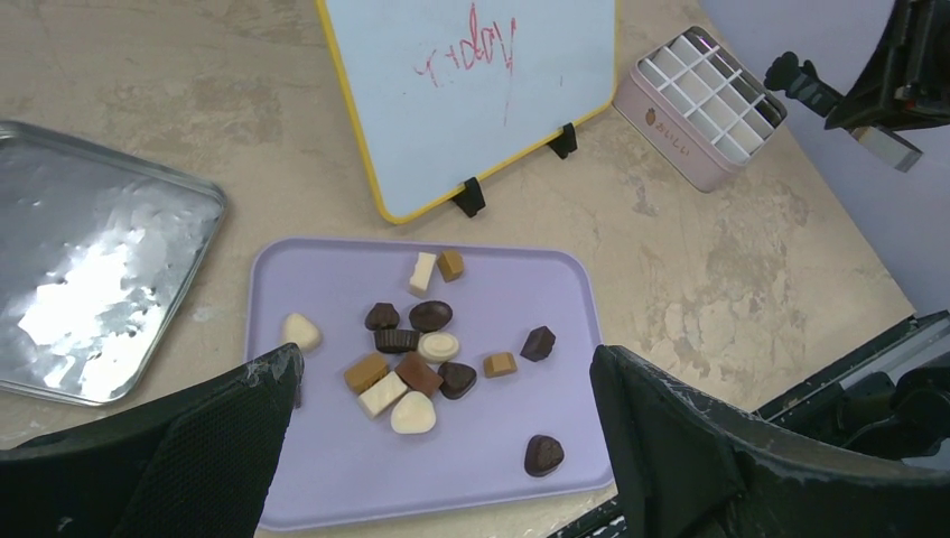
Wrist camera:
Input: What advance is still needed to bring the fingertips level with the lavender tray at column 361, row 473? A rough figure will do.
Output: I'd say 0.05m.
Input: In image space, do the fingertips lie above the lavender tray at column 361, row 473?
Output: Yep.
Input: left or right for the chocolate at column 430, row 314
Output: Left for the chocolate at column 430, row 314.
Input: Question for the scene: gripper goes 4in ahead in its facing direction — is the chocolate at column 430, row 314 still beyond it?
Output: Yep
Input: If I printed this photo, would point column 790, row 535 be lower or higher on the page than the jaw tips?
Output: Point column 790, row 535 is lower in the photo.
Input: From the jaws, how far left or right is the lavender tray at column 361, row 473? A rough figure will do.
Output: Estimate: 0.08m to the left.
